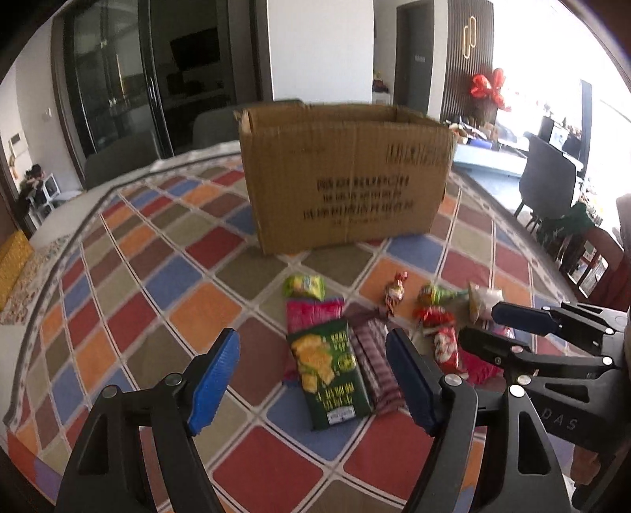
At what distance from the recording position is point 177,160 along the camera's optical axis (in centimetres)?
58.8

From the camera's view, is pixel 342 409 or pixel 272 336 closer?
pixel 342 409

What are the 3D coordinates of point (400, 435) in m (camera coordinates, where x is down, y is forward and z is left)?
(0.133, 0.151, -0.070)

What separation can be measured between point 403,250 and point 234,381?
0.798 ft

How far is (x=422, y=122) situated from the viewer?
10.24 inches

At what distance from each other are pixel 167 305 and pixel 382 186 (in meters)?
0.275

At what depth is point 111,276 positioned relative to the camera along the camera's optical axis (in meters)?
0.277

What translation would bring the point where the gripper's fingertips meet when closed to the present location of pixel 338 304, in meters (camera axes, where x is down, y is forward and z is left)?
(-0.002, 0.090, -0.024)

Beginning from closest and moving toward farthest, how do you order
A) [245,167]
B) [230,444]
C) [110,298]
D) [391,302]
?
[230,444], [245,167], [391,302], [110,298]

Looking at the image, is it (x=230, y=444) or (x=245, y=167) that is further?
(x=245, y=167)

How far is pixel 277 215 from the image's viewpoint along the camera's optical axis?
0.245 metres

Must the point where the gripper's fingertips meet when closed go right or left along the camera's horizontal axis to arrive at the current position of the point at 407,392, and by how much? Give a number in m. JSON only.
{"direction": "right", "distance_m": 0.037}

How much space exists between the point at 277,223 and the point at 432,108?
2.786 metres

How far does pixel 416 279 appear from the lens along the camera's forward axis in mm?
259

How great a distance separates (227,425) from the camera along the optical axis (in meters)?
0.161

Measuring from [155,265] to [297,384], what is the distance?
25.1 cm

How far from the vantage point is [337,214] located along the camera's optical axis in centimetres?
25.9

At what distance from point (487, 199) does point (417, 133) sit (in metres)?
0.324

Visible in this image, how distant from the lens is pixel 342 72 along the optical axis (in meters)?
1.050

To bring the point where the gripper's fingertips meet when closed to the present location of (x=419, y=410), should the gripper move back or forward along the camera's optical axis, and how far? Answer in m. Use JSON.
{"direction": "back", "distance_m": 0.063}

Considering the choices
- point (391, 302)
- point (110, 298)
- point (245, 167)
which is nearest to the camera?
point (245, 167)

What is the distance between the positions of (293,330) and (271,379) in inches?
1.87

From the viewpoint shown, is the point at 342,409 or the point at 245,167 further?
the point at 245,167

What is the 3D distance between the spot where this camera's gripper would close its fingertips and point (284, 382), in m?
0.087

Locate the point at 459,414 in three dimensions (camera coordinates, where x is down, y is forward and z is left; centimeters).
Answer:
(4.4, 5.3, -4.4)

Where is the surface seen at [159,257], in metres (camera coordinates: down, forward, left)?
(-0.016, 0.298, 0.219)

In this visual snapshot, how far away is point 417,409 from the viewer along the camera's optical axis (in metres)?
0.070
